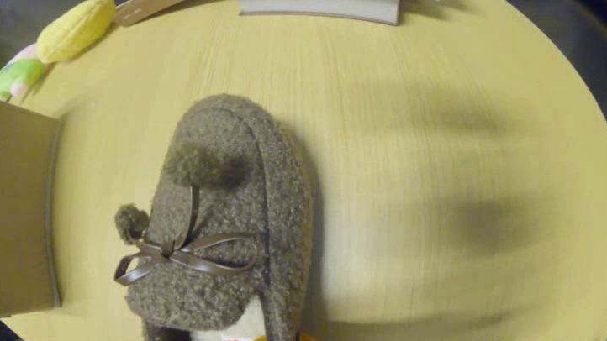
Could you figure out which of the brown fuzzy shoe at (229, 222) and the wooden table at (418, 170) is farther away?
the wooden table
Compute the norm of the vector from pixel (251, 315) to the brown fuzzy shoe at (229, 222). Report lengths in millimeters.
77 millimetres
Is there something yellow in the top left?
Yes, there is a yellow object in the top left.
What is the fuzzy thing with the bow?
It is a brown shoe that looks like a slipper or moccasin.
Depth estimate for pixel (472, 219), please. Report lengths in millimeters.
153 millimetres
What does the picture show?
A fuzzy brown slipper-like shoe with a bow and pom-poms lies on a light wooden table, with a few other objects around the edges.
